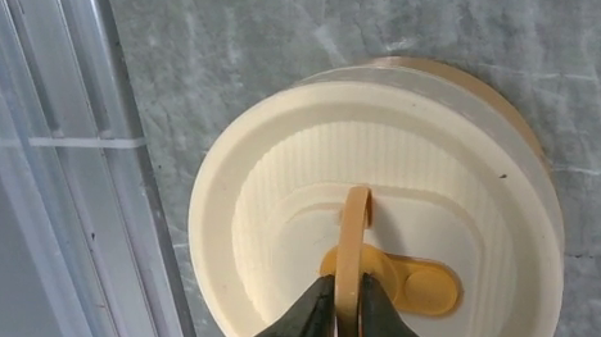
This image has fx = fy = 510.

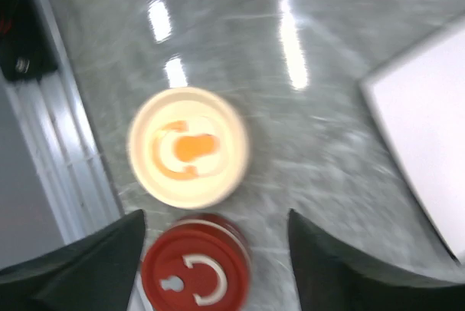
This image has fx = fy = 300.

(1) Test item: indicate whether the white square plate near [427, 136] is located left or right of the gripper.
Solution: Right
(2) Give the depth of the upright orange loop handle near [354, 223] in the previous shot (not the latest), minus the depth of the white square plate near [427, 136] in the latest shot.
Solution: -165 mm
